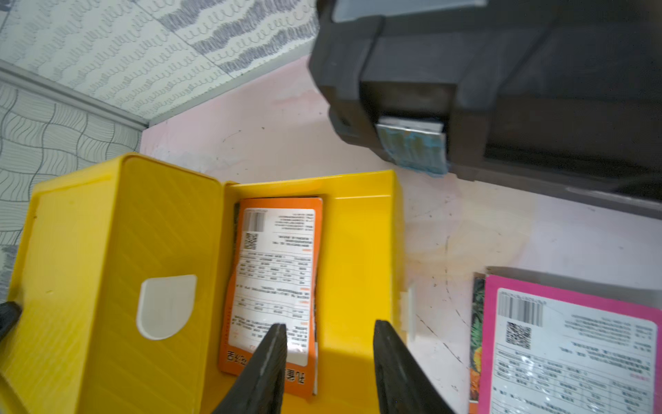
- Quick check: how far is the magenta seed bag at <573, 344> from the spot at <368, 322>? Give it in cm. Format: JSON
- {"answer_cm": 16.3}
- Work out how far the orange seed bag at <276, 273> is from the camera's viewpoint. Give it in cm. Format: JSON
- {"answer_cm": 24.2}
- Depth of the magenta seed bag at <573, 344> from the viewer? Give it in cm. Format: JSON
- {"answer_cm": 18.5}
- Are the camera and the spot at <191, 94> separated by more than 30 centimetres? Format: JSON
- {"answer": true}
